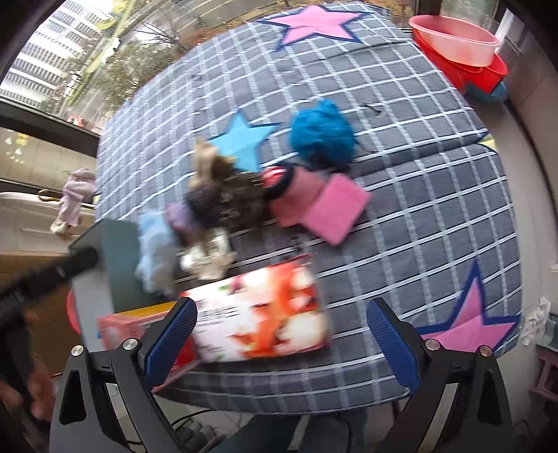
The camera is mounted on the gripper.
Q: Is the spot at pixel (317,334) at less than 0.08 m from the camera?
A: Nope.
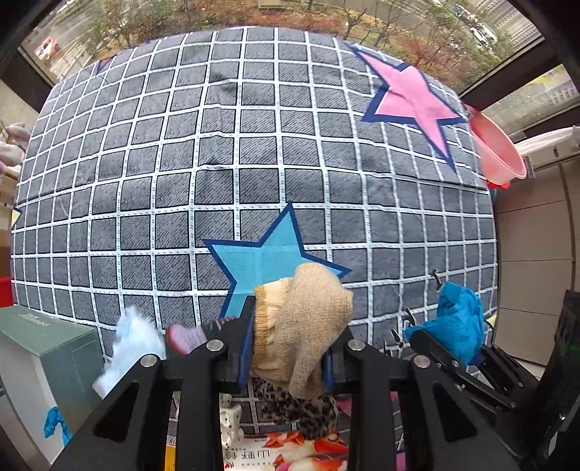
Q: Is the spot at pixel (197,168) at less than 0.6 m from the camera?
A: Yep.
